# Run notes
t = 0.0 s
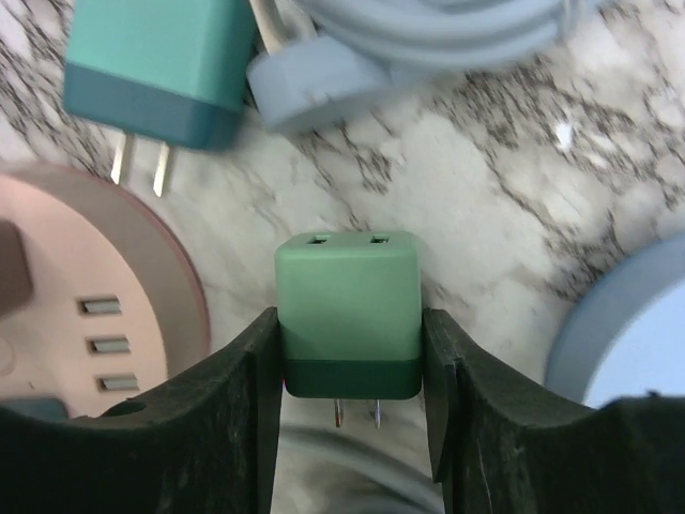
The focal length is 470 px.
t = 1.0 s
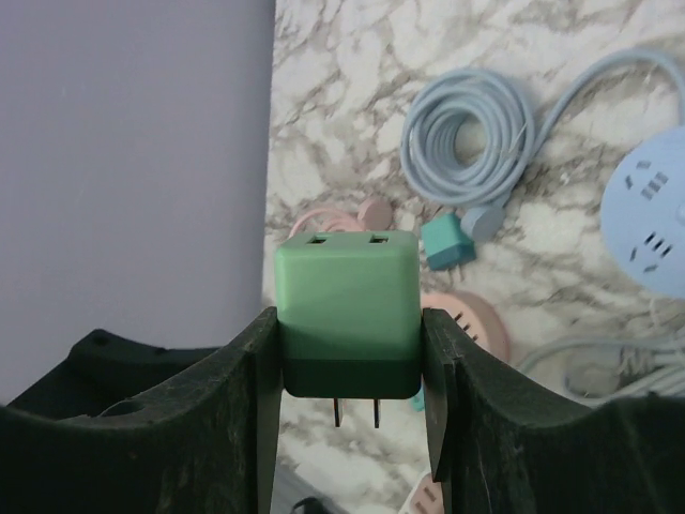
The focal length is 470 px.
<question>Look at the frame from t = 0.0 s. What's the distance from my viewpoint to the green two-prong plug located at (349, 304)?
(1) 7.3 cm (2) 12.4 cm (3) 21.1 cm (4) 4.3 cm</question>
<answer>(2)</answer>
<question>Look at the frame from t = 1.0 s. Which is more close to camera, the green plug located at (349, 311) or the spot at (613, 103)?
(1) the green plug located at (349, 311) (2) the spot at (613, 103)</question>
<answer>(1)</answer>
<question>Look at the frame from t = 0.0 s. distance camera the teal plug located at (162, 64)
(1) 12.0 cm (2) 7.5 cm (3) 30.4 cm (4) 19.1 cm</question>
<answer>(1)</answer>
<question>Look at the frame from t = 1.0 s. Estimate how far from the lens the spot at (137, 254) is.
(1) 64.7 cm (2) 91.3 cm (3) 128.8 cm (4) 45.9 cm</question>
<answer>(1)</answer>
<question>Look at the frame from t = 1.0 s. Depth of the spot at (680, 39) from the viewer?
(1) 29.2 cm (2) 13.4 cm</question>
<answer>(1)</answer>
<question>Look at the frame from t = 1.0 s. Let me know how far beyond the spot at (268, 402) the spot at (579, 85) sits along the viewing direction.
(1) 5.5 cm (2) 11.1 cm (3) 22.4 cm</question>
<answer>(3)</answer>
